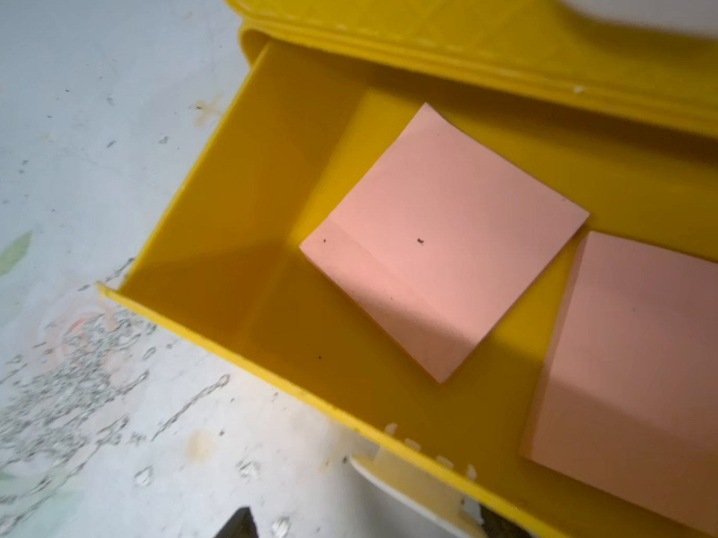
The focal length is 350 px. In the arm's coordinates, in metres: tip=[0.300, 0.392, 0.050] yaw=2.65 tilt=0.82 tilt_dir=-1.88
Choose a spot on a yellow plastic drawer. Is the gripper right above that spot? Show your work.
Yellow plastic drawer: at (259, 208)
Spot straight below the gripper: (379, 501)
Offset right in the image ≈ -0.041 m
Offset up in the image ≈ 0.098 m
Image right, in the arm's axes = (cos(yaw), sin(yaw)) = (cos(2.65), sin(2.65)) = (-0.882, 0.472)
Image up, in the arm's axes = (-sin(yaw), cos(yaw)) = (-0.472, -0.882)
Move = offset right * image right + offset up * image up = -0.041 * (-0.882, 0.472) + 0.098 * (-0.472, -0.882) = (-0.010, -0.106) m
New position = tip + move = (0.300, 0.392) + (-0.010, -0.106) = (0.290, 0.286) m
Distance to move = sqrt((-0.010)^2 + (-0.106)^2) = 0.106 m
Lined up (within 0.02 m)? 0.106 >= 0.02, so no
